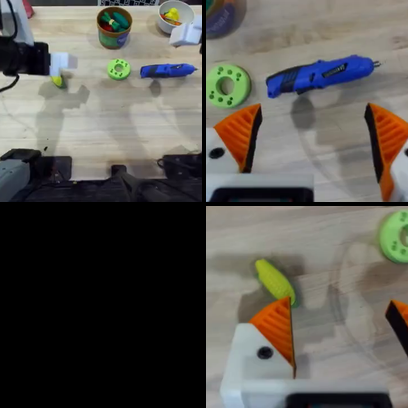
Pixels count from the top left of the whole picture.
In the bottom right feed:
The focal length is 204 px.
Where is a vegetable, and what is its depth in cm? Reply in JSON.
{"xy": [274, 280], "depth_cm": 31.1}
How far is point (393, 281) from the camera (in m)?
0.39
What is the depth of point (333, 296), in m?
0.37
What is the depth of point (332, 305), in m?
0.37
